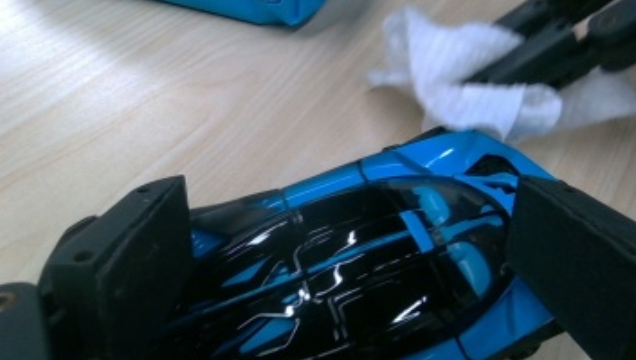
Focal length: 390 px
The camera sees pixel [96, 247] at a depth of 2.5 inches.
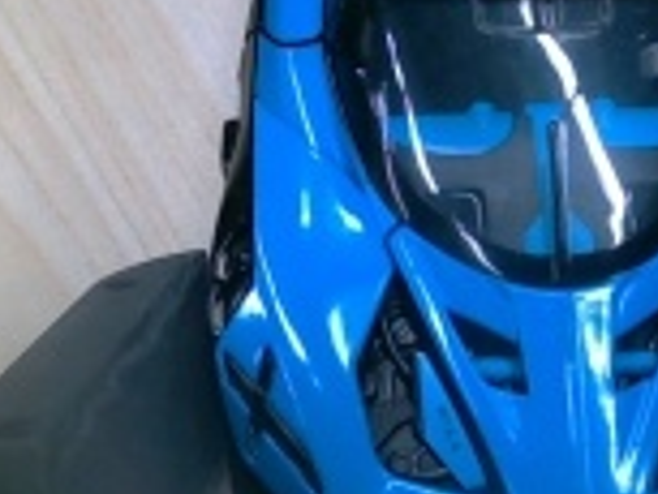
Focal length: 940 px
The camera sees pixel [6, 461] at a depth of 2.6 inches.
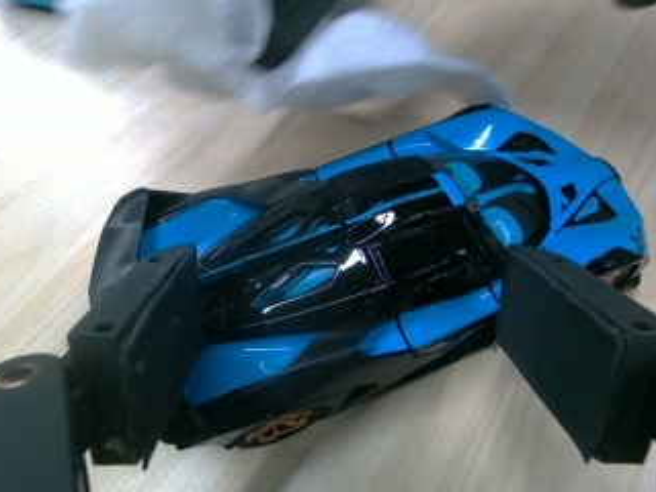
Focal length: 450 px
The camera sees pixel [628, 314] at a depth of 2.6 inches.
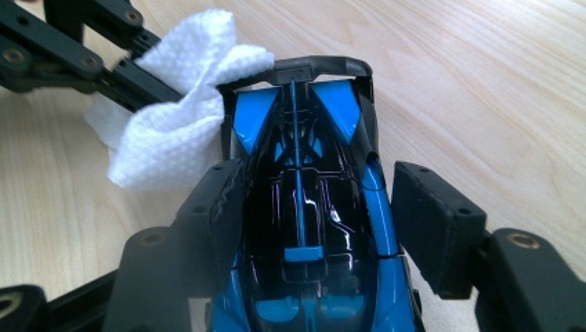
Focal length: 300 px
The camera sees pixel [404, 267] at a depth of 3.1 inches.
